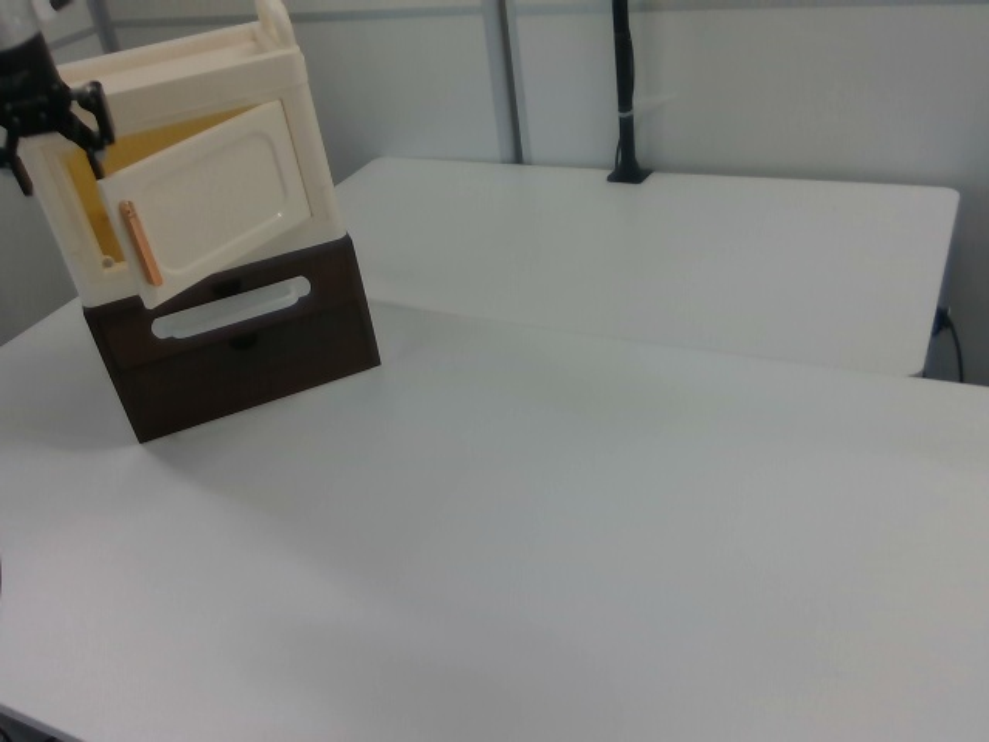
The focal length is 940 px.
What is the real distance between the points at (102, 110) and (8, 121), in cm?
8.8
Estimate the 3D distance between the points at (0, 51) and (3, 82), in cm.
2.9
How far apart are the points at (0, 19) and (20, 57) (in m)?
0.042
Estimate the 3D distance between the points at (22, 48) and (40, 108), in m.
0.066
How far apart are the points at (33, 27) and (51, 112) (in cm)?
9.2
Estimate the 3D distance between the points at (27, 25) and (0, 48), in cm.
3.4
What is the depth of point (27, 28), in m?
0.859
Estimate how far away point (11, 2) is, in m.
0.836
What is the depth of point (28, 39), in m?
0.887
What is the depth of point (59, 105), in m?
0.936
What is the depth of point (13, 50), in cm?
87.5
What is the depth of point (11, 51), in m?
0.873
